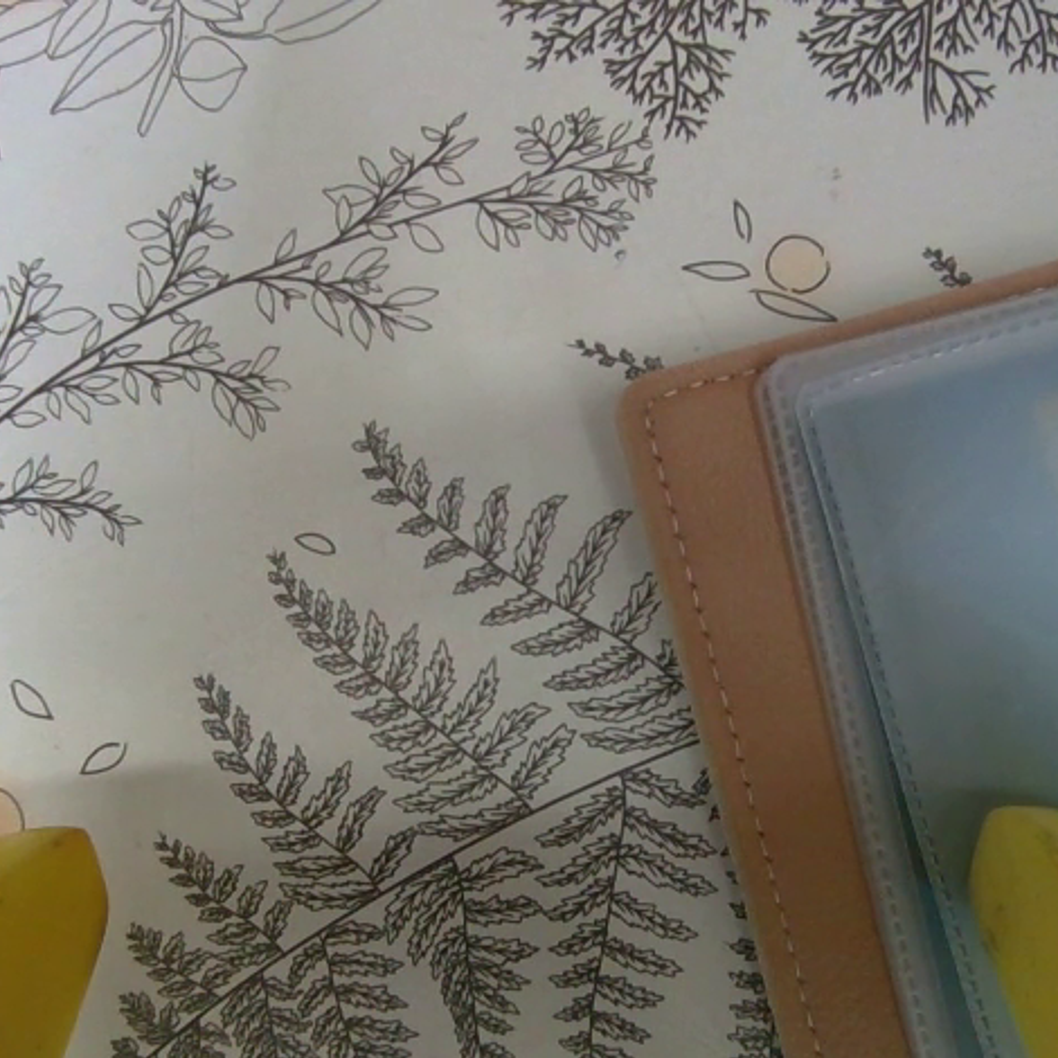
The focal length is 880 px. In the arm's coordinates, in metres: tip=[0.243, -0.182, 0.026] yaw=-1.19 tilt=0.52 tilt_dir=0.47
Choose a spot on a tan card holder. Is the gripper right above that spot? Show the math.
Tan card holder: at (703, 471)
Going straight down, the gripper lands at: (540, 830)
Gap right in the image ~ 0.020 m
Gap up in the image ~ 0.043 m
Image right, in the arm's axes = (cos(yaw), sin(yaw)) = (cos(-1.19), sin(-1.19)) = (0.372, -0.928)
Image up, in the arm's axes = (-sin(yaw), cos(yaw)) = (0.928, 0.372)
Move = gap right * image right + gap up * image up = 0.020 * (0.372, -0.928) + 0.043 * (0.928, 0.372) = (0.047, -0.003) m
Goal = tip + move = (0.243, -0.182) + (0.047, -0.003) = (0.290, -0.185) m
Distance to move = sqrt(0.047**2 + (-0.003)**2) = 0.047 m
Lined up (within 0.02 m)? 0.047 >= 0.02, so no
